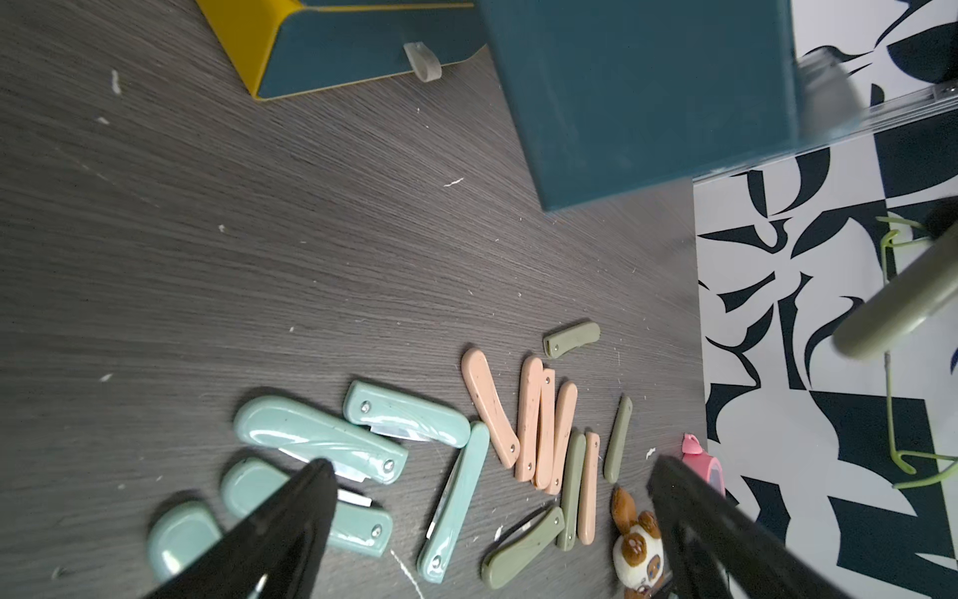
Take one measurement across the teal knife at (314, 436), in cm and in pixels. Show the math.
True size ~ 9.7 cm
Opposite edges: (239, 410), (402, 468)
Size in the image = sqrt((402 - 239)**2 + (468 - 410)**2) = 173 px
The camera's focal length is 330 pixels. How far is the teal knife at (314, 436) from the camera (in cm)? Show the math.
Distance from the camera = focal length * true size / size in the image = 330 * 9.7 / 173 = 18.5 cm
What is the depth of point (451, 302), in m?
0.265
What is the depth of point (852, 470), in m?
0.576
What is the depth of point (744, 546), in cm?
6.3
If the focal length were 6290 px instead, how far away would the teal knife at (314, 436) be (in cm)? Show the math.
Distance from the camera = focal length * true size / size in the image = 6290 * 9.7 / 173 = 352.7 cm
